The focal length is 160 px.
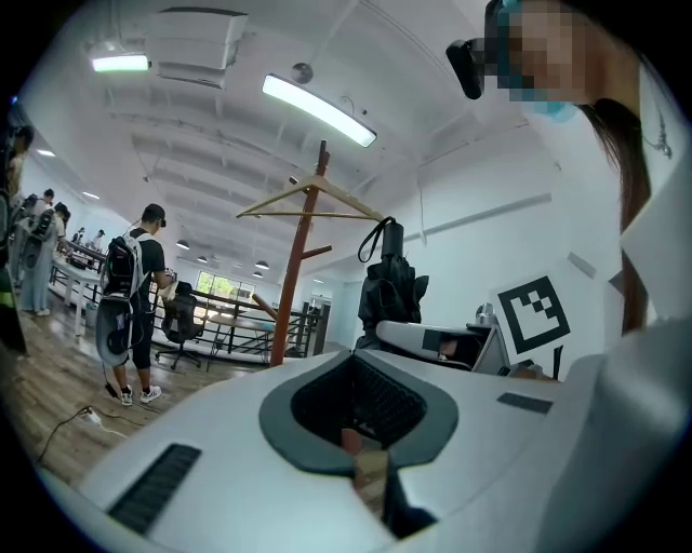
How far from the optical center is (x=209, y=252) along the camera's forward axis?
15.090 feet

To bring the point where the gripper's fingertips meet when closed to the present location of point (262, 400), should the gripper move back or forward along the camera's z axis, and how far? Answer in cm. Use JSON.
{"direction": "back", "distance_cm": 5.8}

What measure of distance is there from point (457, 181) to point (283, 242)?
5.007 meters

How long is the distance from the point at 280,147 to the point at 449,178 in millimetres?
2516

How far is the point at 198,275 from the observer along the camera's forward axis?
4366 millimetres

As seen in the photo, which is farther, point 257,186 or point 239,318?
point 257,186

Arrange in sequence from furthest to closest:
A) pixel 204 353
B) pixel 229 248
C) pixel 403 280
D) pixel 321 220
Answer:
pixel 229 248 > pixel 321 220 > pixel 204 353 > pixel 403 280

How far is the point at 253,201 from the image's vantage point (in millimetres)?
3618

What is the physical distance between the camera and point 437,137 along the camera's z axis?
1575mm

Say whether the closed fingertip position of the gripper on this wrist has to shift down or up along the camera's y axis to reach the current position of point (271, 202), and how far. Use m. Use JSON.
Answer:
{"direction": "up", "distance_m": 0.281}

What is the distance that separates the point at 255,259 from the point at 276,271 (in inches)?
33.39

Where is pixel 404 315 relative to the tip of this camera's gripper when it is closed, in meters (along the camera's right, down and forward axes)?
(0.061, -0.003, 0.075)

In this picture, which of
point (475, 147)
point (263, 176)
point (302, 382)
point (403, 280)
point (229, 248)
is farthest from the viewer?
point (229, 248)

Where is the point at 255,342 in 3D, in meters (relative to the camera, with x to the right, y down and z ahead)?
(-1.858, 1.402, 2.912)

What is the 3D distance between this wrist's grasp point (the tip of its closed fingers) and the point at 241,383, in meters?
0.076

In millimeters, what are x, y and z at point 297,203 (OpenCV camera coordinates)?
(-1214, -1735, 3727)

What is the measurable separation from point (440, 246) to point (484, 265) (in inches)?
19.53

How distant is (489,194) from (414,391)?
1863 mm

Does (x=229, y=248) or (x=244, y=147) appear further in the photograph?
(x=229, y=248)

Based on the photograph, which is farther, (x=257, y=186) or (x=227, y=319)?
(x=257, y=186)

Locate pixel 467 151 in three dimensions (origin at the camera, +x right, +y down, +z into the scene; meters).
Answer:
(1.400, -1.430, 1.373)

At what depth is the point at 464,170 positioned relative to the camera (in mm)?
1392

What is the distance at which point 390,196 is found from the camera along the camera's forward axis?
92.23 inches

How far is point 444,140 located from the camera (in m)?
1.591

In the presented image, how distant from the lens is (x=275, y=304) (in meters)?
5.024

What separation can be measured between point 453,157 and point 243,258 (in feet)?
19.594

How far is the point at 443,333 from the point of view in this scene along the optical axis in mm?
131
